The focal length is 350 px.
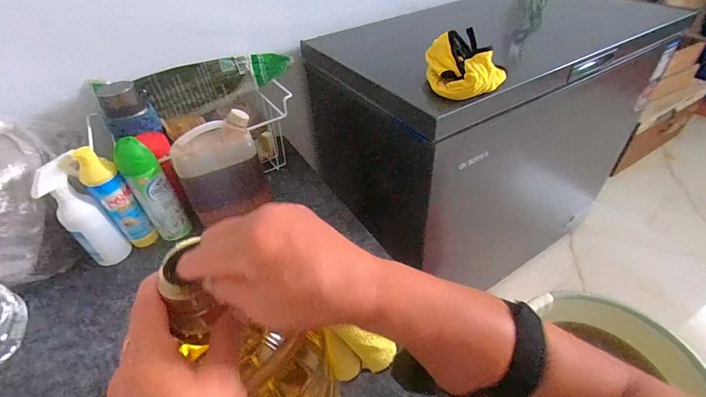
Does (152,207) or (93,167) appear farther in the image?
(152,207)

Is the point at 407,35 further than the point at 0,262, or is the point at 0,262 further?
the point at 407,35

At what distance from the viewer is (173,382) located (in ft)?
0.601

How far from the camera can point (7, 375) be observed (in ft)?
1.853

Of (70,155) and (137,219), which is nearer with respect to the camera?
(70,155)

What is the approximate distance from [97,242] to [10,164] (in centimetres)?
18.8

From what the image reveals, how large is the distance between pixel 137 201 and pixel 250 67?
435 mm

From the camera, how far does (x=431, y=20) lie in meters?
1.236

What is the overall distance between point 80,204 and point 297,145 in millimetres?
673

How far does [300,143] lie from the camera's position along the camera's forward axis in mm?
1194

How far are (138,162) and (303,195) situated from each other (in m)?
0.345

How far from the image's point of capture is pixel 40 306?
662 millimetres

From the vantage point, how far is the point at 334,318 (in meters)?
0.189

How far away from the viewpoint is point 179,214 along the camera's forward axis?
2.404 ft

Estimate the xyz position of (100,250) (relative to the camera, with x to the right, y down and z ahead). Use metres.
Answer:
(-0.497, 0.103, 0.685)

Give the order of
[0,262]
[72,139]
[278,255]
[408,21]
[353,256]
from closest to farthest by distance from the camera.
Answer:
[278,255], [353,256], [0,262], [72,139], [408,21]

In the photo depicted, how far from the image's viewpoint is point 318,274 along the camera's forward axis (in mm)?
187

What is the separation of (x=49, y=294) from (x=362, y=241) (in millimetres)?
625

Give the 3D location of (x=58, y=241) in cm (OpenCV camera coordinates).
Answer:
(-57.1, 8.2, 67.4)

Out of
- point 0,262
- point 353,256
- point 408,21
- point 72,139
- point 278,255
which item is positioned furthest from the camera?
point 408,21

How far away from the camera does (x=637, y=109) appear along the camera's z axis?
124.5cm

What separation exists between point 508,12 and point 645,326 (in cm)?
126.0

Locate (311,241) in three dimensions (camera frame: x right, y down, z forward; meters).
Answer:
(-0.024, 0.025, 0.199)
